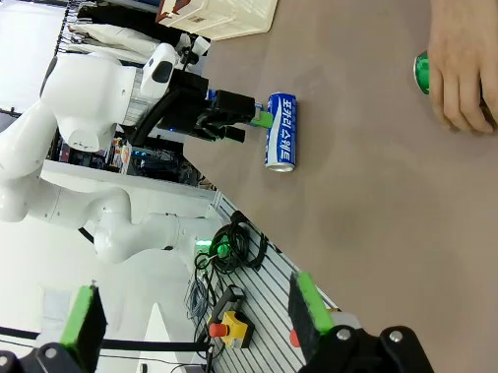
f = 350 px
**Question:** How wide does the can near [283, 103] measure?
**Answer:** 1.9in.

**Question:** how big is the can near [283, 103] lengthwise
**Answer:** 5.3in.

